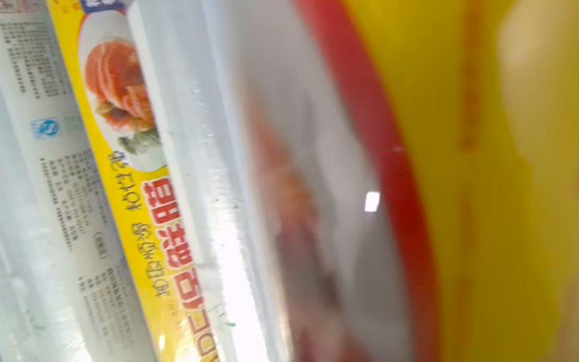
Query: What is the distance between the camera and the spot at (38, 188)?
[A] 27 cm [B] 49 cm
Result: A
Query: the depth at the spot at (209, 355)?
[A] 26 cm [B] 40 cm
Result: A
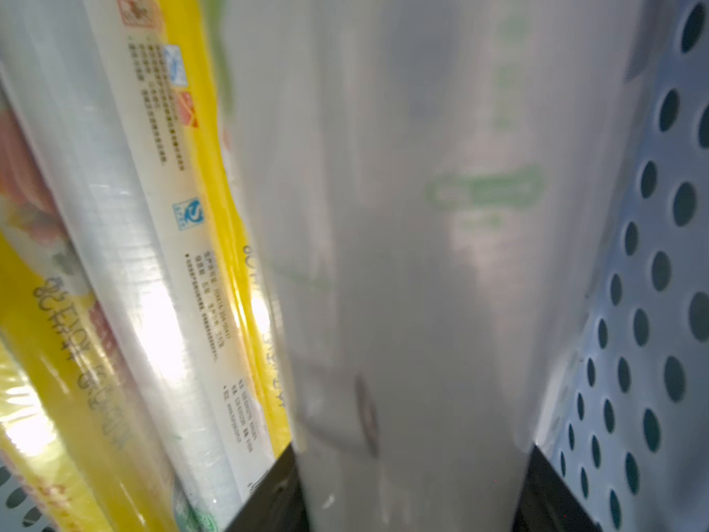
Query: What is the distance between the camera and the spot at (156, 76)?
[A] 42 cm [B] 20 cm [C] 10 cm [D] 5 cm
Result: C
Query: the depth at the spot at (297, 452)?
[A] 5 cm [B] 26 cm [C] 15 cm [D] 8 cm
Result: D
